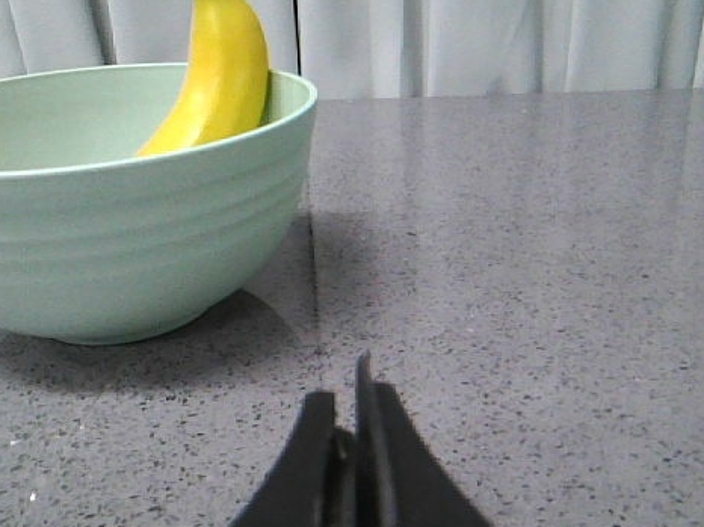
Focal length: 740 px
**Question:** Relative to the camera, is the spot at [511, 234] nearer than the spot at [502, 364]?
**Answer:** No

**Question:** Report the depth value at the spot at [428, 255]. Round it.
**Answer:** Roughly 40 centimetres

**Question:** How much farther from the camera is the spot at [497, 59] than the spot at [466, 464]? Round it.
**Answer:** Roughly 48 centimetres

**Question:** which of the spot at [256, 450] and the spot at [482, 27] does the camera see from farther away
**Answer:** The spot at [482, 27]

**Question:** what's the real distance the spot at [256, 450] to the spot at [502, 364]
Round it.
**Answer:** Roughly 11 centimetres

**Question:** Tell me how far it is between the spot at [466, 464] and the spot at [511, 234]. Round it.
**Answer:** Roughly 20 centimetres

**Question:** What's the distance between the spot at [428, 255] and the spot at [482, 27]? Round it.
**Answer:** Roughly 40 centimetres

